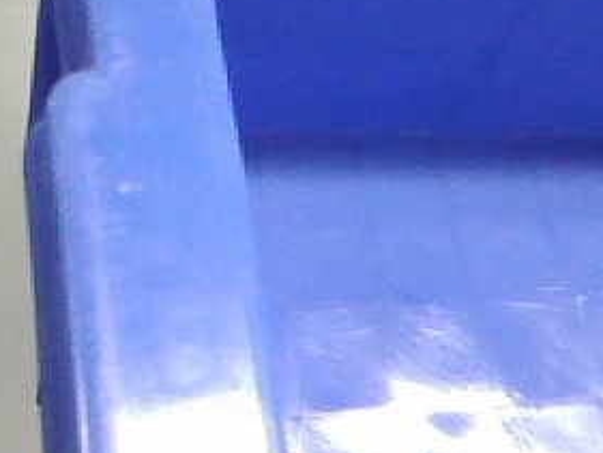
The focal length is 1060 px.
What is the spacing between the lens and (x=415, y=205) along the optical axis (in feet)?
1.035

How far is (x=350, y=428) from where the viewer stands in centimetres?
29.7

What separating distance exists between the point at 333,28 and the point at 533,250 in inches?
3.58

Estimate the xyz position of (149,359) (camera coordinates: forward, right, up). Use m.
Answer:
(0.098, -0.014, -0.012)

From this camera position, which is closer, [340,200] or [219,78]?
[219,78]

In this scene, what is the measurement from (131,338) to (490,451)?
213 millimetres

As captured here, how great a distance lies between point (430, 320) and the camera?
0.303m

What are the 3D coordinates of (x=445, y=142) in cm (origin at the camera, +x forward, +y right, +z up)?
(34.6, 4.5, 2.6)

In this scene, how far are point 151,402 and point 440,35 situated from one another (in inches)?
9.04

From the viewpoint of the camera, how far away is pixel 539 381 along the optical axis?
311mm

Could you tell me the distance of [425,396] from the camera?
0.292 meters

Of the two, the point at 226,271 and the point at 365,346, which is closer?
the point at 226,271

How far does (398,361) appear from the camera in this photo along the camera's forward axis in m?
0.298

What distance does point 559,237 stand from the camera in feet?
1.070

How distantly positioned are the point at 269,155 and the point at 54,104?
23.5cm

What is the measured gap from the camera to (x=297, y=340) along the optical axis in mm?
324

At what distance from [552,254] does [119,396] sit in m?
0.247

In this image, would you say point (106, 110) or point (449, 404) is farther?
point (449, 404)

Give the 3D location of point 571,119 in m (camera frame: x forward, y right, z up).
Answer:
(0.355, 0.085, 0.034)

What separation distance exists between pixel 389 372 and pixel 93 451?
0.211 m

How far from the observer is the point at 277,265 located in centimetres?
32.9
